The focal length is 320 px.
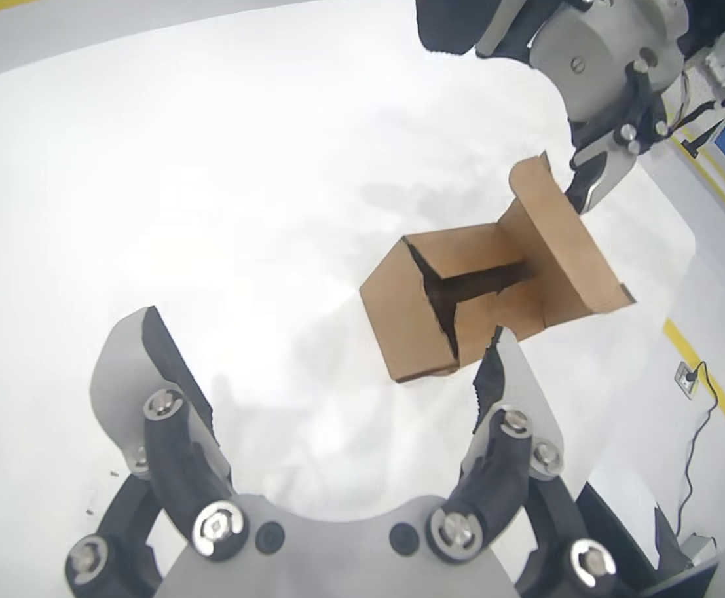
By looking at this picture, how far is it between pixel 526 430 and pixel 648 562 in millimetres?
761

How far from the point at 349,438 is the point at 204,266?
0.16 m

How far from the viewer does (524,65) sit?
500 millimetres

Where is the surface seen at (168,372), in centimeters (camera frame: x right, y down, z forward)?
(-5.4, 2.0, 8.2)

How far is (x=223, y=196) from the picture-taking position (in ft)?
0.82

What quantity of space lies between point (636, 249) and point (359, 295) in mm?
407

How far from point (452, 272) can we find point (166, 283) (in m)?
0.19

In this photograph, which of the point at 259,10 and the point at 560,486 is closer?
the point at 560,486

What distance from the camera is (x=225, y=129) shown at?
27.3cm

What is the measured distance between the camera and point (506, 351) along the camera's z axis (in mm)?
101

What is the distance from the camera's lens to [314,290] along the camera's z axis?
246mm

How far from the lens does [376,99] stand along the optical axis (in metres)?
0.35

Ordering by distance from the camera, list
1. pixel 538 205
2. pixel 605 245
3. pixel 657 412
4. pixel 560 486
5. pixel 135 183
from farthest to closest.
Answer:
pixel 657 412
pixel 605 245
pixel 135 183
pixel 538 205
pixel 560 486

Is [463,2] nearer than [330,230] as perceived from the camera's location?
Yes

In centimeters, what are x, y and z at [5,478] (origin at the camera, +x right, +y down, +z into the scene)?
(-19.8, 9.9, 14.1)

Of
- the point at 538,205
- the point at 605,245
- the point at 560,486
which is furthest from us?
the point at 605,245

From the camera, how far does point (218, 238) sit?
9.24 inches

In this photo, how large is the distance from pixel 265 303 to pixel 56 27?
0.33 metres

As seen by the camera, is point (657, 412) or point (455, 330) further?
point (657, 412)

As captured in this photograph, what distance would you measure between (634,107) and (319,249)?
0.680 ft

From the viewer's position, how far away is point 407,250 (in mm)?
192

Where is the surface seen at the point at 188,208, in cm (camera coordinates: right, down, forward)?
(-13.4, -7.0, 23.5)

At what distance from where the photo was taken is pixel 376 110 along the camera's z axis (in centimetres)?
34.7
